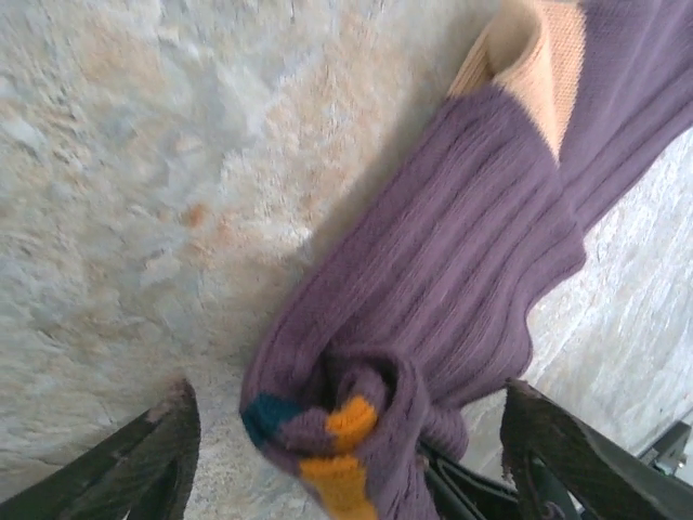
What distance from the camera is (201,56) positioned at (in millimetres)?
78

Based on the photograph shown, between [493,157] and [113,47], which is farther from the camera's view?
[493,157]

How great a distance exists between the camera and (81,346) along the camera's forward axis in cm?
8.0

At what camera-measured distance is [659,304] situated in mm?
275

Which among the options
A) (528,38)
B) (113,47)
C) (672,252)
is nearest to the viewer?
(113,47)

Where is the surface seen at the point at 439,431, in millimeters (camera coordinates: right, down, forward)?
(29, 52, 129)

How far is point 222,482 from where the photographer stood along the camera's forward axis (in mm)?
109

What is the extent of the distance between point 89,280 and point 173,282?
1.5cm

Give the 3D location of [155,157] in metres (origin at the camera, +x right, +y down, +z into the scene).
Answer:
(-0.035, -0.019, 0.078)

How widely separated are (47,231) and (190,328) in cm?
3.3

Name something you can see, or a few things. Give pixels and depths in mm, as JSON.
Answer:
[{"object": "small roll", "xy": [356, 421], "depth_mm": 80}]

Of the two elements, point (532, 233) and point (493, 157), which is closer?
point (493, 157)

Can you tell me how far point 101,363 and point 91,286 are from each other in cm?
1.6

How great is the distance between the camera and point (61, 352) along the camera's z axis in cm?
7.8

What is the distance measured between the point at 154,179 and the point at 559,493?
0.10 metres

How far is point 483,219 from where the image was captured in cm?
11.5

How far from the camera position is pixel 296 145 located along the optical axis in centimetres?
9.4

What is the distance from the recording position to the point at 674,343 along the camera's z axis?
12.71 inches
